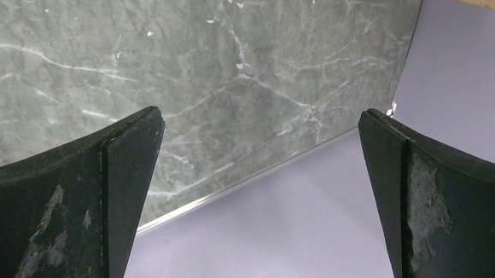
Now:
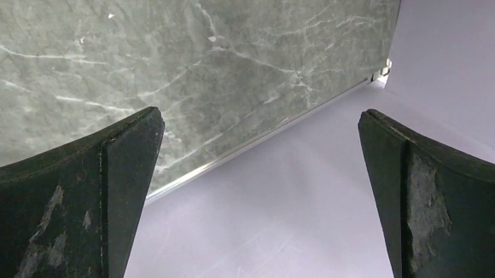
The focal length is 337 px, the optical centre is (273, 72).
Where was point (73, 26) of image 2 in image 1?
[113, 41]
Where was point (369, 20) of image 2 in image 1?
[382, 62]
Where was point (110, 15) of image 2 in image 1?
[149, 33]
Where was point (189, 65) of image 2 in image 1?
[214, 90]
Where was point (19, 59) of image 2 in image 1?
[54, 68]
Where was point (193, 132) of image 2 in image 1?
[206, 159]
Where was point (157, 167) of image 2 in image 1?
[165, 193]
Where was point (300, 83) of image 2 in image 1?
[313, 117]
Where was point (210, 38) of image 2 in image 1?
[237, 65]
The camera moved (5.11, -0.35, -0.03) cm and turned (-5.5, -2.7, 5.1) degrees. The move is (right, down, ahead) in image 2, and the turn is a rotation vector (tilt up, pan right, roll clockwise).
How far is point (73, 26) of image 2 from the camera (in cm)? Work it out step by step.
In image 1: (113, 41)
Lens distortion: small
Corrected for the turn = (113, 41) rotated by (5.5, 2.7, -5.1) degrees = (127, 23)
Shift in x = 127 - 73 = 54 px
Pixels from centre = 127 - 273 = -146 px
Depth = (focal length * move right - pixels from centre * move ahead) / shift = (337 * 5.11 - (-146) * (-0.03)) / 54 = (1722.07 - 4.38) / 54 = 1717.69 / 54 = 31.8 cm
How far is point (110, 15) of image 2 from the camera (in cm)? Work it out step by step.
In image 1: (149, 33)
Lens distortion: small
Corrected for the turn = (149, 33) rotated by (5.5, 2.7, -5.1) degrees = (161, 11)
Shift in x = 161 - 110 = 51 px
Pixels from centre = 161 - 273 = -112 px
Depth = (focal length * move right - pixels from centre * move ahead) / shift = (337 * 5.11 - (-112) * (-0.03)) / 51 = (1722.07 - 3.36) / 51 = 1718.71 / 51 = 33.7 cm
